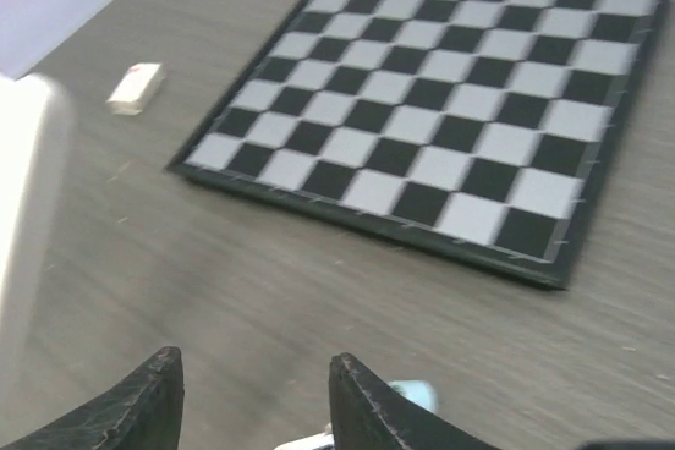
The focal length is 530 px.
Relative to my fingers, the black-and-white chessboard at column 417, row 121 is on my right.
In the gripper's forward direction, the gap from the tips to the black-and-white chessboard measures 28.3 cm.
